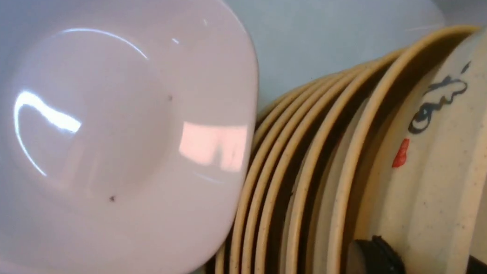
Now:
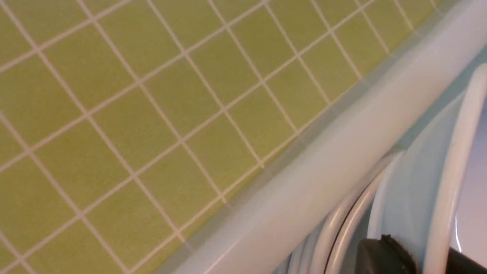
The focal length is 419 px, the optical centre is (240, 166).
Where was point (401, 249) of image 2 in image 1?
on the gripper
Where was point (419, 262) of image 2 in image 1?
on the gripper
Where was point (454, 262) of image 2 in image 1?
on the gripper
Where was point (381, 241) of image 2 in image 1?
on the gripper
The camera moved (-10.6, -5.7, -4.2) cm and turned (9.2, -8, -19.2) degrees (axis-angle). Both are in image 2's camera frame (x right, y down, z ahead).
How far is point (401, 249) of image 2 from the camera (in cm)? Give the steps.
Same point in image 1: it moves with the camera, so can't triangulate
Depth ≈ 10.8 cm
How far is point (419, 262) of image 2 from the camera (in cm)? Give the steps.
Same point in image 1: it moves with the camera, so can't triangulate
Depth ≈ 10.1 cm
